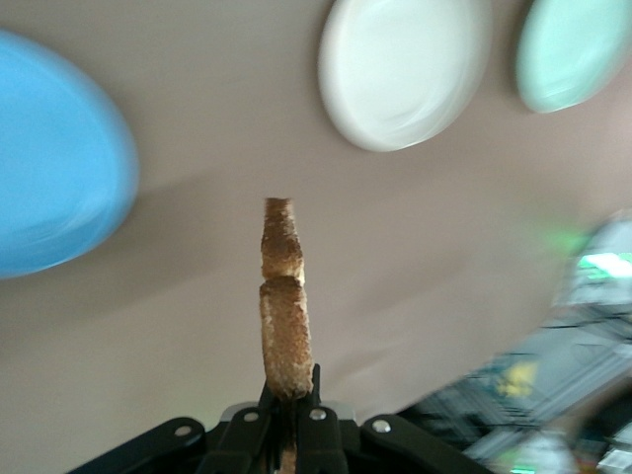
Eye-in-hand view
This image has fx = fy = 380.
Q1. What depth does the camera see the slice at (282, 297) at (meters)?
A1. 0.137 meters.

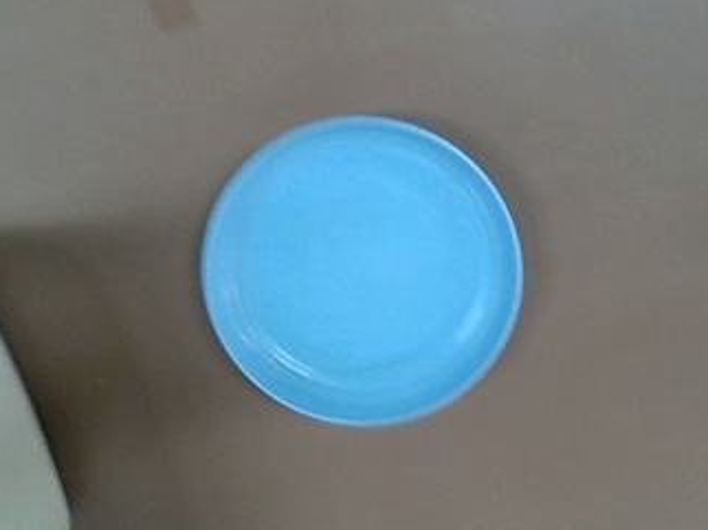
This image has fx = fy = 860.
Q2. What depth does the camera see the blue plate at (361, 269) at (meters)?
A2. 0.547 meters.

